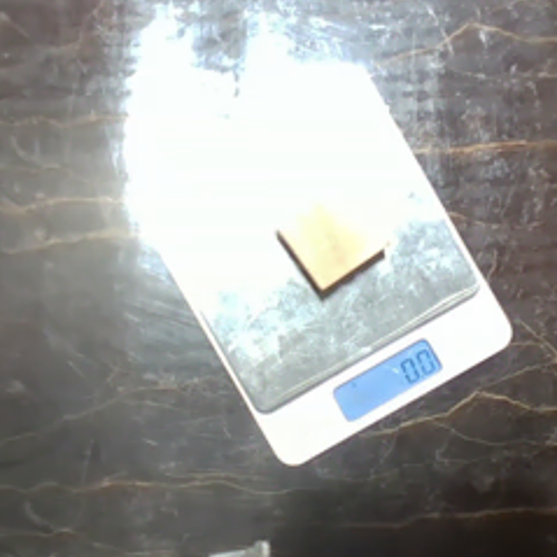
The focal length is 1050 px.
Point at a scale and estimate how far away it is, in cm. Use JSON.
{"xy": [264, 138], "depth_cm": 42.0}
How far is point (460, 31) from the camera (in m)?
0.420
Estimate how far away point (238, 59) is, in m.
0.421
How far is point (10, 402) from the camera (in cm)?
42.5
